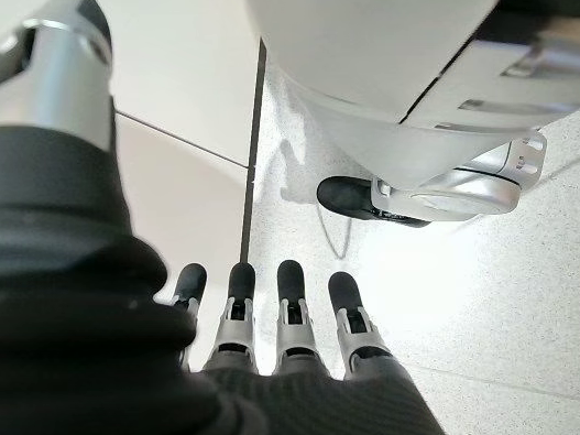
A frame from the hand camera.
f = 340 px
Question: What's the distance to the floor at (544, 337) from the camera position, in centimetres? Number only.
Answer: 58.8

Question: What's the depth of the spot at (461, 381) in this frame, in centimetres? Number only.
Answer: 59.4

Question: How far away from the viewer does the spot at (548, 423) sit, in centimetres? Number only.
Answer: 57.9

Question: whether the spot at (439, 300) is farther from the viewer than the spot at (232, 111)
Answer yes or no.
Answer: Yes.

